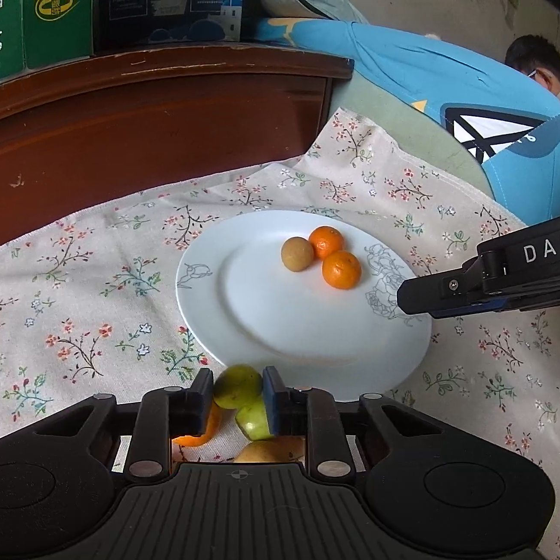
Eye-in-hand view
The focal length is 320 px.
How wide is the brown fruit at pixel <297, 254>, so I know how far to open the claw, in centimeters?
Probably around 2.8 cm.
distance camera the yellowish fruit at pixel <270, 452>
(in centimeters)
Maybe 15.2 cm.
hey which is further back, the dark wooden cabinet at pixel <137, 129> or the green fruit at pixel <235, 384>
Farther: the dark wooden cabinet
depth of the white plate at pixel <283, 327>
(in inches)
8.8 in from the camera.
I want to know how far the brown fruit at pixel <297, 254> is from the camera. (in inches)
About 10.1 in.
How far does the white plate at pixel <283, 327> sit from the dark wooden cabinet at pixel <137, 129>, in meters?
Around 0.231 m, point to point.
